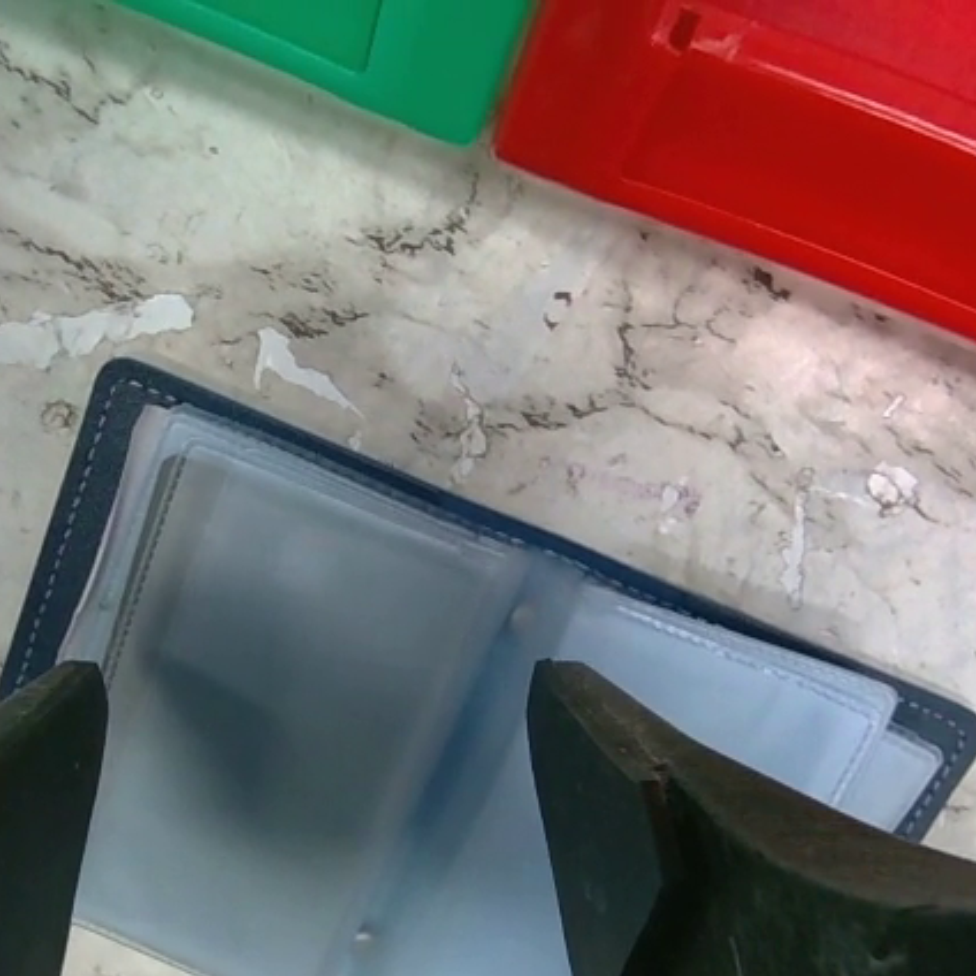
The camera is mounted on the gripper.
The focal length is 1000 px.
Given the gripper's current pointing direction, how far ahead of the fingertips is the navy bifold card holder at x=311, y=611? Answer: Around 0.7 inches to go.
